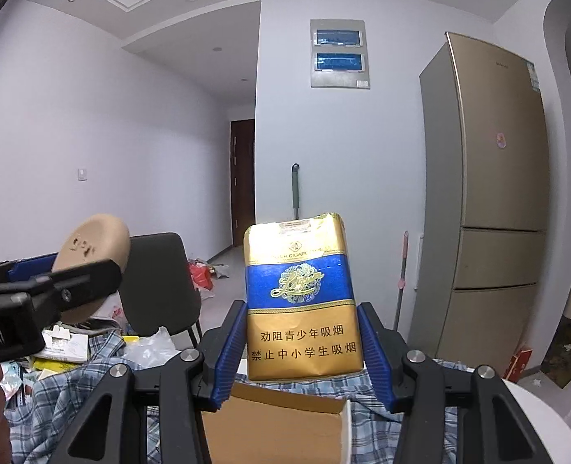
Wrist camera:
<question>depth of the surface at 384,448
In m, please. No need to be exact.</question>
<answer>0.24 metres</answer>
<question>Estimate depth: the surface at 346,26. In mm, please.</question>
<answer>1110 millimetres</answer>
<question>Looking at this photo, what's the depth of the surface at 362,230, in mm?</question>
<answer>1325 millimetres</answer>
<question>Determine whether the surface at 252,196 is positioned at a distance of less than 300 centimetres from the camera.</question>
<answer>no</answer>
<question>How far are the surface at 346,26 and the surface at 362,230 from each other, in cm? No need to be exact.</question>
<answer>125 centimetres</answer>
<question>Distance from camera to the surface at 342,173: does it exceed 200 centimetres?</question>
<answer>no</answer>
